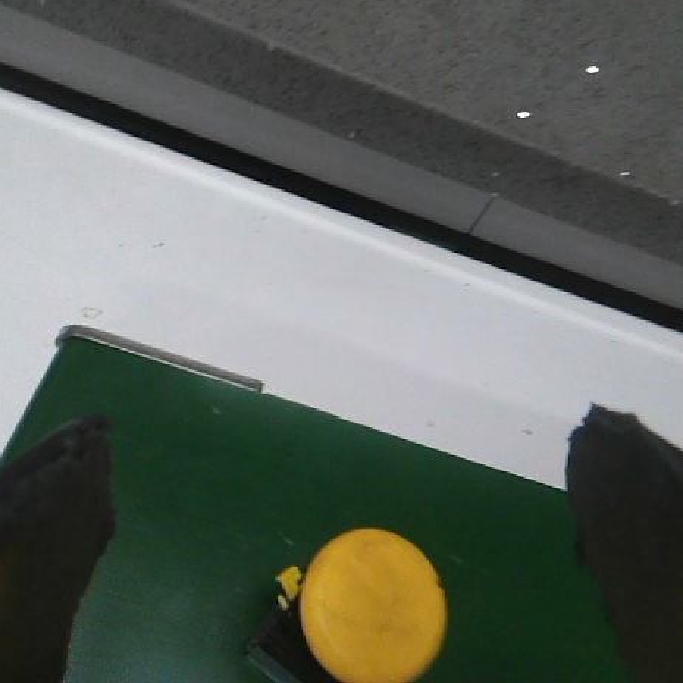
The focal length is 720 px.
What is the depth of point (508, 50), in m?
0.40
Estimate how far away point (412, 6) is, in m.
0.39
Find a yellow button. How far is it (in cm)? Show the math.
Location: (373, 601)
Edges: (300, 605), (445, 605)
Span in pixels = 445 - 300 = 145 px
Real span: about 3.8 cm
Distance = focal length * real span / span in pixels = 720 * 3.8 / 145 = 18.9 cm
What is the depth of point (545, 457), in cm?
37.5
